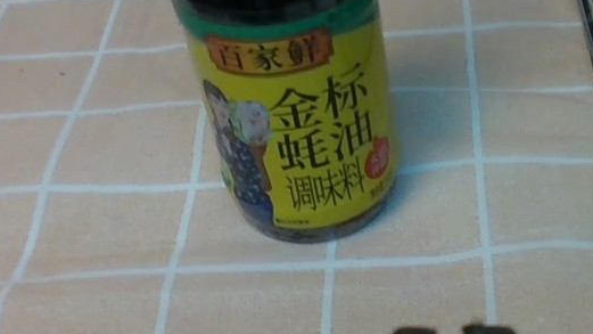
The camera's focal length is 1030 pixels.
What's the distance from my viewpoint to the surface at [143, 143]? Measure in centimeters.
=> 36.8 cm
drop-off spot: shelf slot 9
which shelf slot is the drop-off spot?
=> slot 9
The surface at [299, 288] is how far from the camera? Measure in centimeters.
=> 30.6 cm
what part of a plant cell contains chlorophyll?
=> the chloroplasts
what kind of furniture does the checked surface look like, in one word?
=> table
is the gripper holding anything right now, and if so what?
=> no, nothing
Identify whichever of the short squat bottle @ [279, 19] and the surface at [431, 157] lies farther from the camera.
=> the surface at [431, 157]
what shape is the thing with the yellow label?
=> it's roughly a cylinder with a round base.
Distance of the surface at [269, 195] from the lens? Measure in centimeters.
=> 30.6 cm
